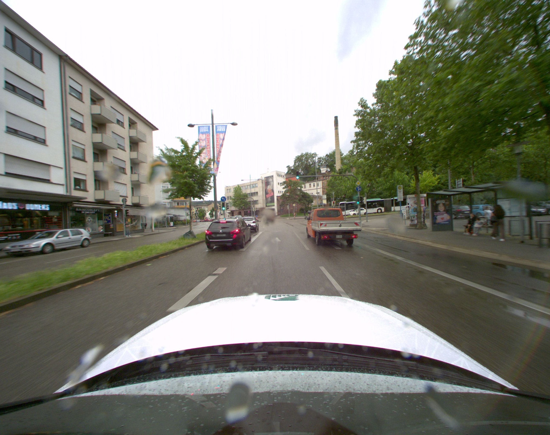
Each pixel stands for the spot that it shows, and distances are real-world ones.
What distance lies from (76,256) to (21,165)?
11.4 meters

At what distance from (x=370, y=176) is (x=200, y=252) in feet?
52.9

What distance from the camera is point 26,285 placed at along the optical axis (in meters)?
4.29

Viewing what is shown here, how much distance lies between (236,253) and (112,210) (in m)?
23.0

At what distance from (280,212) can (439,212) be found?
63.4 m

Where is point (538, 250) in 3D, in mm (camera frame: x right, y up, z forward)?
(9108, -1182, 7231)

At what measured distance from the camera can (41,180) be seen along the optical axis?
16.2m

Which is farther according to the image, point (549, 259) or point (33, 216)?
point (33, 216)

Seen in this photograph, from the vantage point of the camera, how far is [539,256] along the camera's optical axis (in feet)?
20.8

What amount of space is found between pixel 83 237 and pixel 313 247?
53.4 ft

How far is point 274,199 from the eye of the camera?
258 ft

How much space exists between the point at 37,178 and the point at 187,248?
15.7 meters

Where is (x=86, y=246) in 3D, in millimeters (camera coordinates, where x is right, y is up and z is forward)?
(-13885, -2143, 14820)

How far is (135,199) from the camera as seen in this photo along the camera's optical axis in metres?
26.5

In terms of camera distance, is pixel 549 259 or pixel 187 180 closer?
pixel 549 259

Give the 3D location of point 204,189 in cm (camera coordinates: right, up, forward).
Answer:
(-484, 172, 1342)

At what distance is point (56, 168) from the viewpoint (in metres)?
17.3

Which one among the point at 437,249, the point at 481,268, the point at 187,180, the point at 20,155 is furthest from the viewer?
the point at 20,155

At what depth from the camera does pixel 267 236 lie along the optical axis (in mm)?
15196

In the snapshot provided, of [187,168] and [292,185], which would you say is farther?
[292,185]

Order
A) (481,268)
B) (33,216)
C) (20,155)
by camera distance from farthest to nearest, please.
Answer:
(33,216)
(20,155)
(481,268)

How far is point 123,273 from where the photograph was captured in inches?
233

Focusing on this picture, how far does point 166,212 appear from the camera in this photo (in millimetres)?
44801
